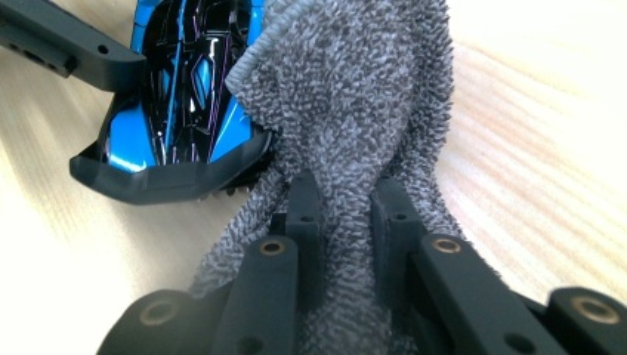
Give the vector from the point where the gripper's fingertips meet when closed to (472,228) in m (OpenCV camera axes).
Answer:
(0.048, 0.012, 0.002)

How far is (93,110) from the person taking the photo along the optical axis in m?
0.158

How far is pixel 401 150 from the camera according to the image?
94 mm

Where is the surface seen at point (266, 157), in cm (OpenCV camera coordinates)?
(-1.3, -0.5, 9.0)

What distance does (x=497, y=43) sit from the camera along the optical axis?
0.143m

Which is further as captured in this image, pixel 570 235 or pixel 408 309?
pixel 570 235

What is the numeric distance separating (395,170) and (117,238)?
11.2 cm

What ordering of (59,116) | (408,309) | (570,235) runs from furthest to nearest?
1. (59,116)
2. (570,235)
3. (408,309)

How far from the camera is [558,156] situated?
0.393 ft

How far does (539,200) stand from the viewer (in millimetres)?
115

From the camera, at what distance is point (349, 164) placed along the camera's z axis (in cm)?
7.7

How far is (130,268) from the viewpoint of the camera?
124mm

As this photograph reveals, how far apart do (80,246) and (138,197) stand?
0.057 meters

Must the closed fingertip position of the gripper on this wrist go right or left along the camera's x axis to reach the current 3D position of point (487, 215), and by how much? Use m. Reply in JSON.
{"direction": "right", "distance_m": 0.054}

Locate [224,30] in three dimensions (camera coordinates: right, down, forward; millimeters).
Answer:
(-33, -55, 121)

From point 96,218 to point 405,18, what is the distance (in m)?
0.139

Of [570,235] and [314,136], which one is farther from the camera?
[570,235]

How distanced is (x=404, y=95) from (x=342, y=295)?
49 mm

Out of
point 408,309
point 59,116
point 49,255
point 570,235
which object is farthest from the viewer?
point 59,116

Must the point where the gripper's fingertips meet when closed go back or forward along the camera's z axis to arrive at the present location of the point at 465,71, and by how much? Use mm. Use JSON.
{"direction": "forward", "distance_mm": 27}

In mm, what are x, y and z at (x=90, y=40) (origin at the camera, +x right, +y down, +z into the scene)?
(-67, -41, 96)

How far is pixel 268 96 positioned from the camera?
8.6 cm

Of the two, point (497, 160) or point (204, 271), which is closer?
point (204, 271)

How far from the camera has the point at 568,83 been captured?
13.1 cm

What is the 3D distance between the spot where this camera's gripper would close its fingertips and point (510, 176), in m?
0.066

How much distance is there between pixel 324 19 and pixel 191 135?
0.060 m

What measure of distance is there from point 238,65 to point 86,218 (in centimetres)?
10.2
